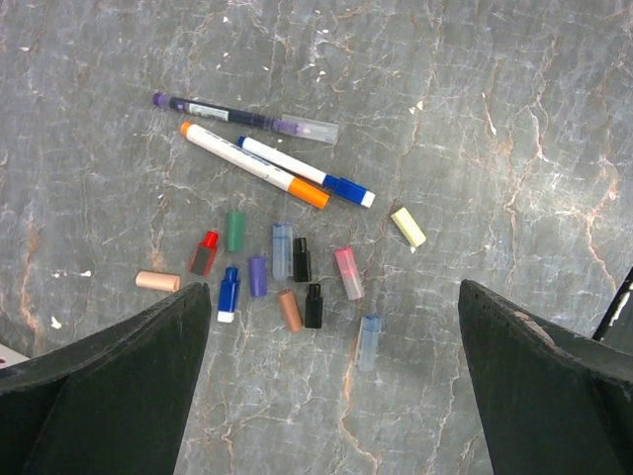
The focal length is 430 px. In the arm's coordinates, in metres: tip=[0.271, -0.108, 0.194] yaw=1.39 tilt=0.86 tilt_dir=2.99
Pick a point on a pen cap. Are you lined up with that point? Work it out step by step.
Pen cap: at (344, 256)
Spot straight below the gripper: (342, 256)
Error right in the picture ~ 0.001 m
Error up in the picture ~ 0.000 m
Picture right, in the arm's axes = (cos(yaw), sin(yaw)) = (cos(1.39), sin(1.39)) = (0.180, 0.984)
Picture up, in the arm's axes = (-sin(yaw), cos(yaw)) = (-0.984, 0.180)
Move = error right * picture right + error up * picture up = 0.001 * (0.180, 0.984) + 0.000 * (-0.984, 0.180) = (0.000, 0.001) m
Goal = tip + move = (0.271, -0.108) + (0.000, 0.001) = (0.271, -0.107) m
Distance to move = sqrt(0.000**2 + 0.001**2) = 0.001 m
Lined up (within 0.02 m)? 0.001 < 0.02, so yes
